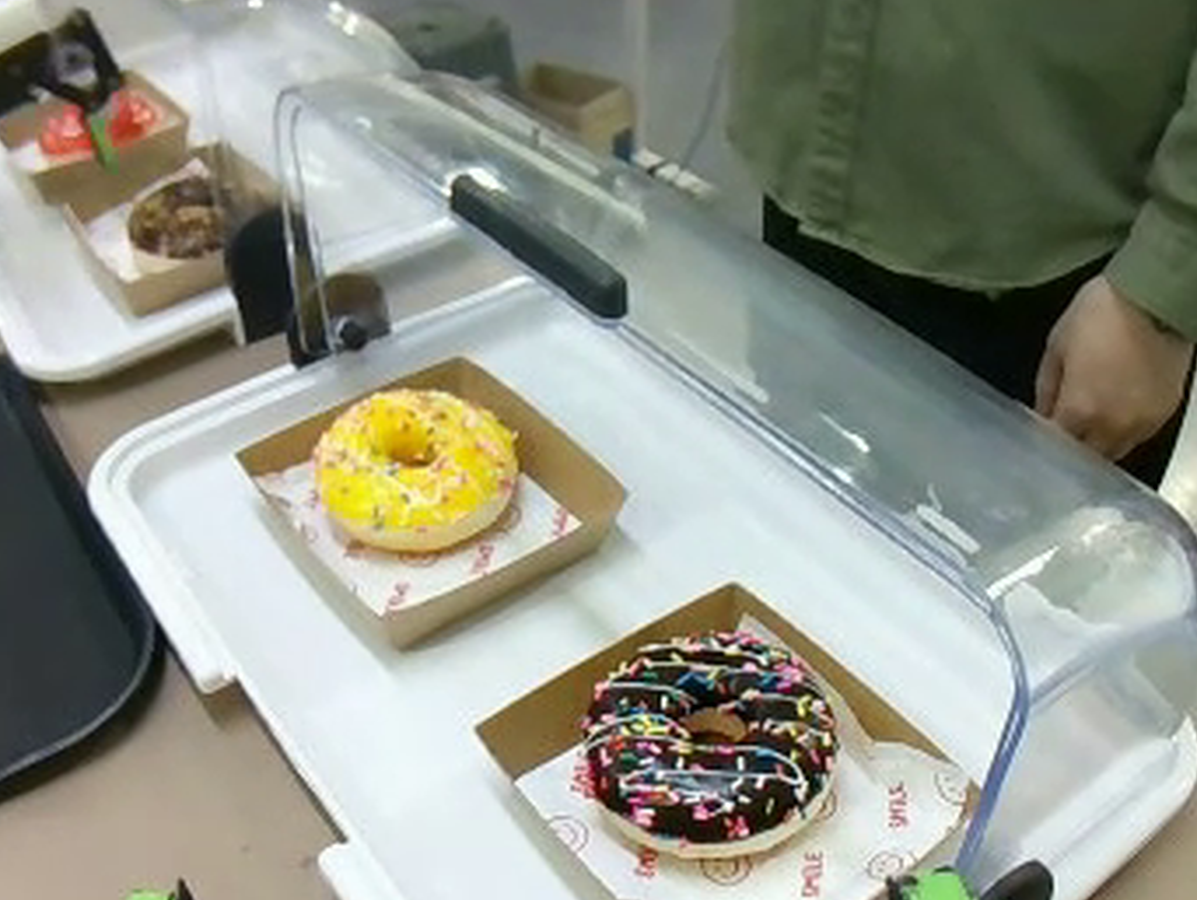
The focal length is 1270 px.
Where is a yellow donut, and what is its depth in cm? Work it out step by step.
Pixel: (418, 467)
Edge pixels: (316, 471), (516, 471)
Size in the image = 516 - 316 = 200 px
Real size ≈ 9.2 cm
Distance = focal length × real size / size in the image = 1270 × 9.2 / 200 = 58.4 cm
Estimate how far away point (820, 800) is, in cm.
43.9
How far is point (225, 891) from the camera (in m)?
0.442
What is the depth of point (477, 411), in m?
0.603
